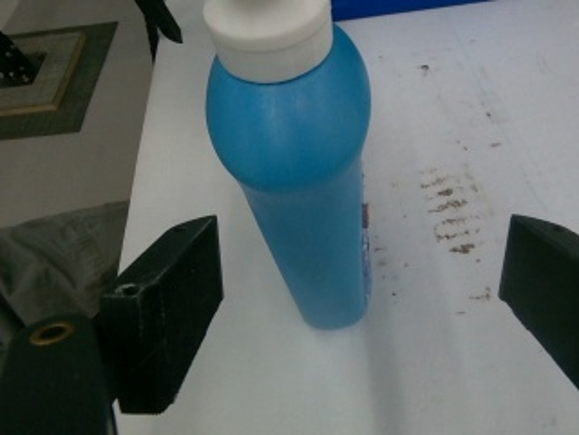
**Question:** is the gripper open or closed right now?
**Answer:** the gripper is open.

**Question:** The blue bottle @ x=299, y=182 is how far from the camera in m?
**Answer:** Somewhere near 0.113 metres.

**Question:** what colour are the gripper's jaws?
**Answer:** black

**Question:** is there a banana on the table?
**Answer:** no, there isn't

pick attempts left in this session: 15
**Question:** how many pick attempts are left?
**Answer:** 15 pick attempts

